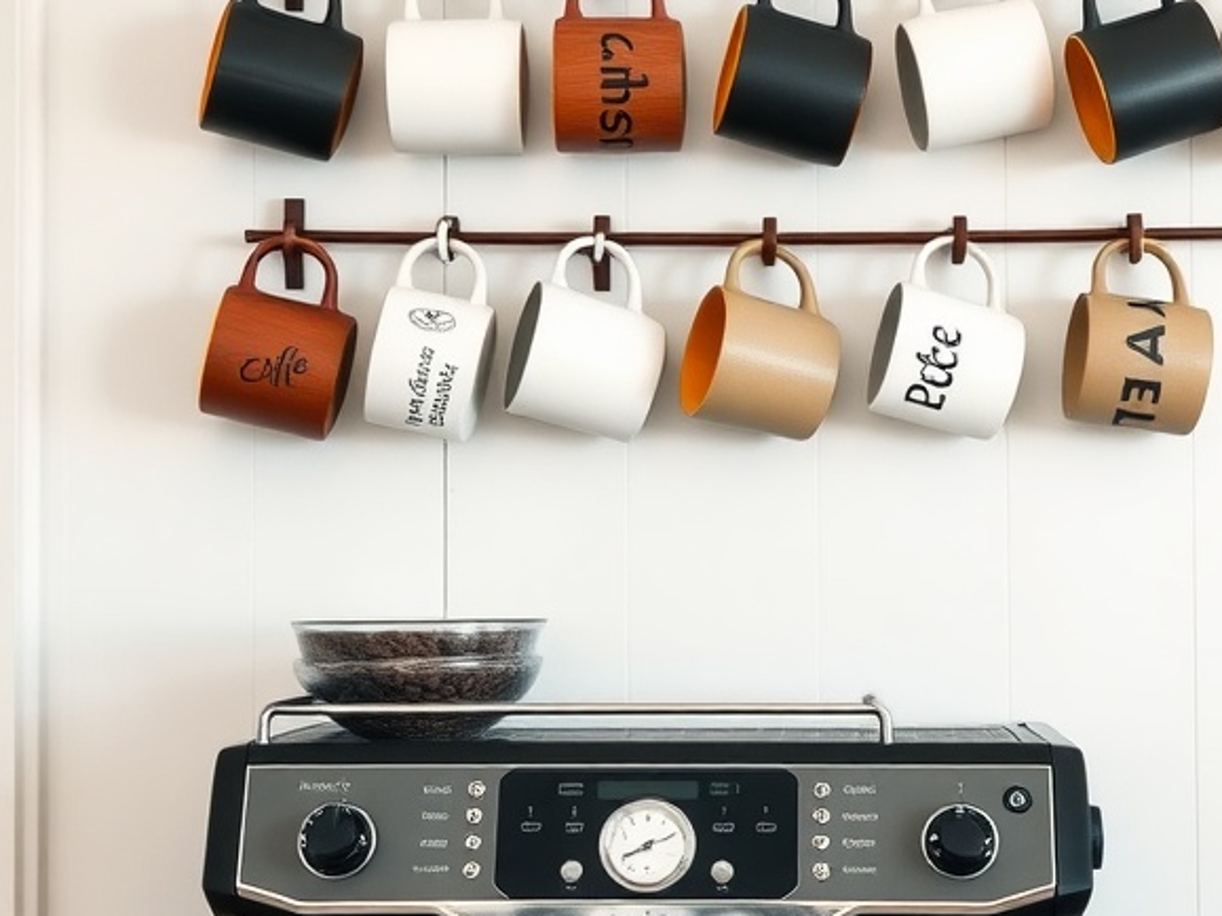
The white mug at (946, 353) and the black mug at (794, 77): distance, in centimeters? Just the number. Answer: 16.7
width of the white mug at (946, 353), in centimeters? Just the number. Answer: 8.0
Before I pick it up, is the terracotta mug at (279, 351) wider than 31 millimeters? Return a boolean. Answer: True
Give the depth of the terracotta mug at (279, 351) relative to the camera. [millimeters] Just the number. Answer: 1717
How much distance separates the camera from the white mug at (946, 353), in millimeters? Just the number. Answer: 1708
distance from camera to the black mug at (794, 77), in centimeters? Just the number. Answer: 171.2
